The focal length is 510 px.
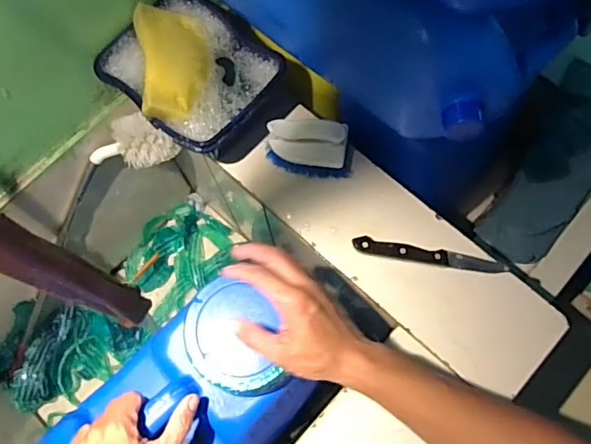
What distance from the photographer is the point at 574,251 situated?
29.68 inches

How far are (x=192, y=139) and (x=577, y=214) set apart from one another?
57.8 centimetres

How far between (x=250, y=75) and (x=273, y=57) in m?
0.036

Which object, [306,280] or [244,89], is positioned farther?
[244,89]

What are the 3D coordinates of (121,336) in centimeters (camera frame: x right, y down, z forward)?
(-31.8, 21.0, 93.8)

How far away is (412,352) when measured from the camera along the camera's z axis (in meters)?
0.574

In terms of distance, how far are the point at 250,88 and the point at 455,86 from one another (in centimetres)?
24.5

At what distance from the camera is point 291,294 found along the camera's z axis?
1.504 ft

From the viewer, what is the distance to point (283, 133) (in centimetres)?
60.9

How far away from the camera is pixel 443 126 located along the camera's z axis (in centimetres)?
48.4

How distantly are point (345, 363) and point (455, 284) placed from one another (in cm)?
20.5

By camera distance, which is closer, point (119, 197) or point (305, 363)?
point (305, 363)

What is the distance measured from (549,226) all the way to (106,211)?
0.810m

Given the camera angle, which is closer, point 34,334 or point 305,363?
point 305,363

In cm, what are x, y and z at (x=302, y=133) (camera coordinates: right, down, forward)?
(0.9, -10.4, 60.5)

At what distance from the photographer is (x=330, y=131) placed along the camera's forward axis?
1.963 feet

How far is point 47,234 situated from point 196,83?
34.6cm

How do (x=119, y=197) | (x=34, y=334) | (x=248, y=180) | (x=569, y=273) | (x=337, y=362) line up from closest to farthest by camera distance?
(x=337, y=362) → (x=248, y=180) → (x=569, y=273) → (x=34, y=334) → (x=119, y=197)

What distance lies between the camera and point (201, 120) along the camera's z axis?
0.599m

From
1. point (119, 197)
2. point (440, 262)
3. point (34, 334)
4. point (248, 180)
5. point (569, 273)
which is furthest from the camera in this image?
point (119, 197)

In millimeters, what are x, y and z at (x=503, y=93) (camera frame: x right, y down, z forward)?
(192, -119, 473)

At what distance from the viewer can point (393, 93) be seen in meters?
0.519

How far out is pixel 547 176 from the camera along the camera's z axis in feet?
2.658
